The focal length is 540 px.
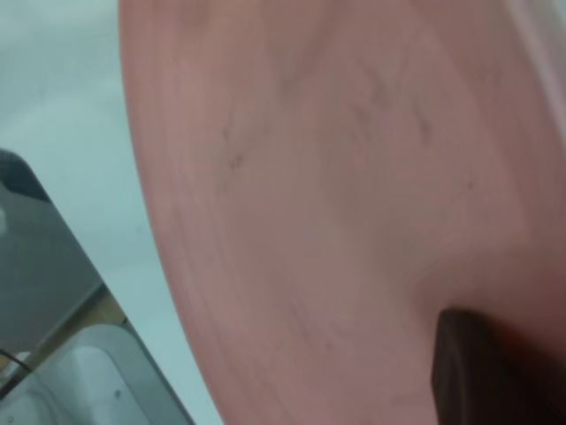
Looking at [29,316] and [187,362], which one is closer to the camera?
[187,362]

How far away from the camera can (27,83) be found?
373 millimetres

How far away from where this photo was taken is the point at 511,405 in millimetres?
84

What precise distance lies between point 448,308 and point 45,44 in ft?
1.148

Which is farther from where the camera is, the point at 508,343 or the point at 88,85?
the point at 88,85

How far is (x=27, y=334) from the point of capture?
3.819 ft

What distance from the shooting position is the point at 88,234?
33.4 centimetres

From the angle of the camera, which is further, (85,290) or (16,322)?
(85,290)

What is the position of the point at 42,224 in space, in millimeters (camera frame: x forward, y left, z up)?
(993, 431, -14)

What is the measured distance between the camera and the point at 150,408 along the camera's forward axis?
63.7 cm

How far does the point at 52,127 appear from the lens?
359 mm

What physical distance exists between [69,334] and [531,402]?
1335 mm

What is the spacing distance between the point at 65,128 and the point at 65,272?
2.763ft

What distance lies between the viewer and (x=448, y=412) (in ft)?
0.360

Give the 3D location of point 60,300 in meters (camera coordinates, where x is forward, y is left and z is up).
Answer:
(1.174, 0.471, -0.181)

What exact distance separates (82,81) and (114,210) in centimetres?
9.4

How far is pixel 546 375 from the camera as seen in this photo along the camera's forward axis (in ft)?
0.360
